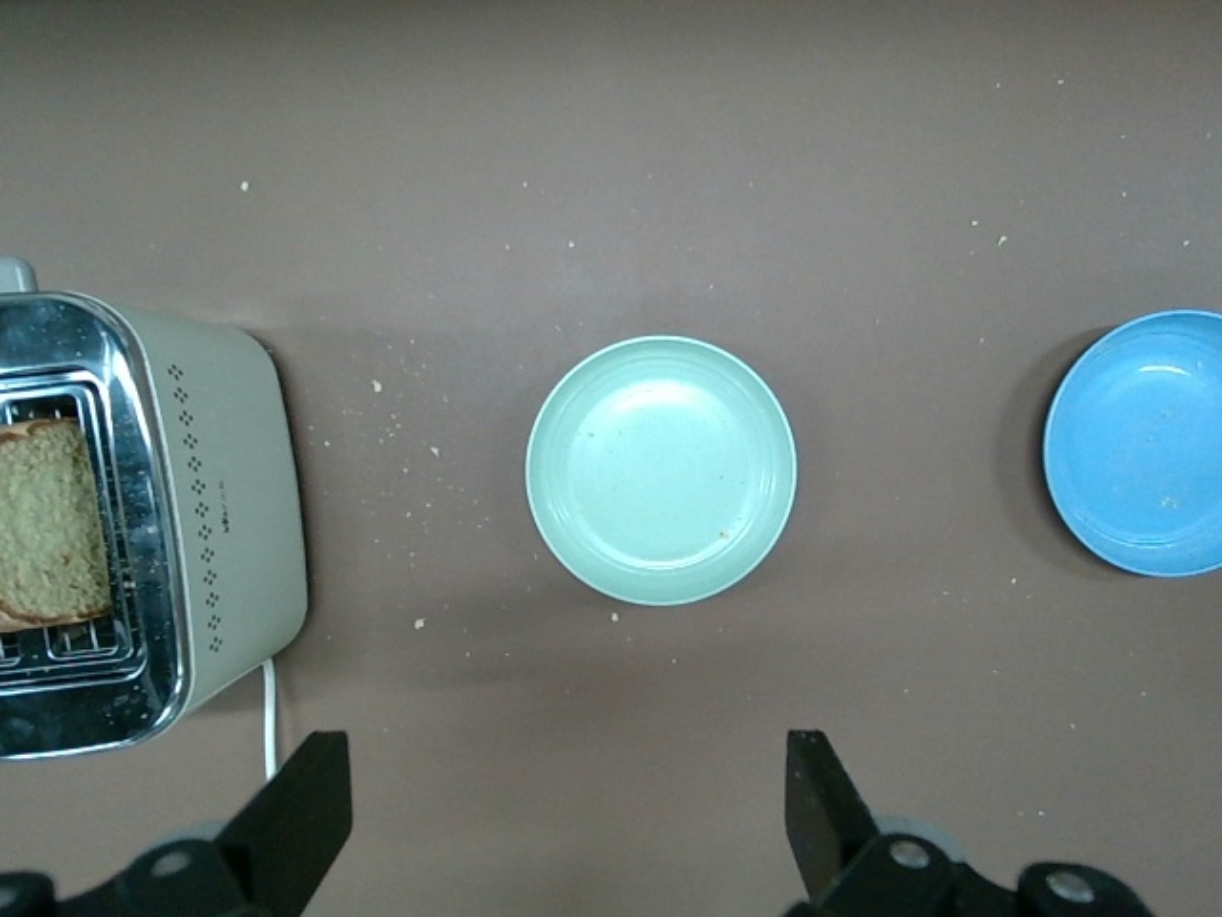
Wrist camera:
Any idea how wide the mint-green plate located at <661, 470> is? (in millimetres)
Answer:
199 millimetres.
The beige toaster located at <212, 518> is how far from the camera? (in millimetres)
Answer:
428 millimetres.
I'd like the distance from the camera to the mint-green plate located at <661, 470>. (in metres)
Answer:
0.560 metres.
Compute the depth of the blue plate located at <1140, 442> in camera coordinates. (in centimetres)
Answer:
55.7 centimetres.
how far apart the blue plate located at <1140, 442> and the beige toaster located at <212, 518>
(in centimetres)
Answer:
64.8 centimetres.
